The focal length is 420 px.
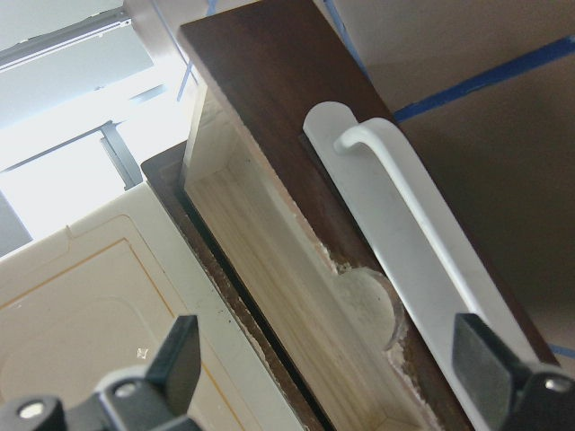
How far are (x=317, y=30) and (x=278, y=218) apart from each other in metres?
0.185

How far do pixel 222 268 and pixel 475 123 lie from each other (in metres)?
0.228

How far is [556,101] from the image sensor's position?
25.0 cm

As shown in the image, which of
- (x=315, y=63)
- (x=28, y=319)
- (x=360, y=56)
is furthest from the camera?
(x=360, y=56)

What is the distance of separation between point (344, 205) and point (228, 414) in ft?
0.720

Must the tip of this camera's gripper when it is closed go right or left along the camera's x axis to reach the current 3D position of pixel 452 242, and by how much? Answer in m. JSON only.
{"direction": "right", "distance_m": 0.054}

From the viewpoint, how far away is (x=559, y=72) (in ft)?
0.784

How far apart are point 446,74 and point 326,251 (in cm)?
18.8

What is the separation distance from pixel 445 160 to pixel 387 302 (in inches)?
7.62

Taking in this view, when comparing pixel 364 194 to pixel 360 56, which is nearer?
pixel 364 194

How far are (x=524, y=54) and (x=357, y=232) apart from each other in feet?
0.515

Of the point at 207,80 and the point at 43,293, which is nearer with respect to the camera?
the point at 207,80

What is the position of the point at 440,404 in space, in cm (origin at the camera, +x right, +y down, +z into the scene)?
(6.6, 8.7, 19.1)

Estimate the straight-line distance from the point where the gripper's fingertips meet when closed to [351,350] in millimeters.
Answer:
234

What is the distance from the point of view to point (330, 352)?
0.369 meters

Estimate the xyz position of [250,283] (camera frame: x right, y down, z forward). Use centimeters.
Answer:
(-3.8, 5.9, 35.8)

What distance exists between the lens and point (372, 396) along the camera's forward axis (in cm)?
37.6

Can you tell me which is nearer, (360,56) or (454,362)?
(454,362)

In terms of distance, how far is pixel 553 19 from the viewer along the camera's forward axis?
0.226 meters

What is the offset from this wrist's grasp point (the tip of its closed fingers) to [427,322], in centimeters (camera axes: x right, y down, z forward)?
(4.9, 1.1, 3.3)

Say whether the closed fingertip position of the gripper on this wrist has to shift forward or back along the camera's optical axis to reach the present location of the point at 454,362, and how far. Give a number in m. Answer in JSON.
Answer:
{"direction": "back", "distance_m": 0.018}

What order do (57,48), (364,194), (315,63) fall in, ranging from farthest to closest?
1. (57,48)
2. (315,63)
3. (364,194)

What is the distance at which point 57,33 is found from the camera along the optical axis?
1.011 metres

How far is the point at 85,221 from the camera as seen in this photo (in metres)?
0.343

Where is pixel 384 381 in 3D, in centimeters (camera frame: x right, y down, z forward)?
(7.9, 14.9, 37.4)

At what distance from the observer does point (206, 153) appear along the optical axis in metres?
0.336

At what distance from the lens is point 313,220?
0.647 ft
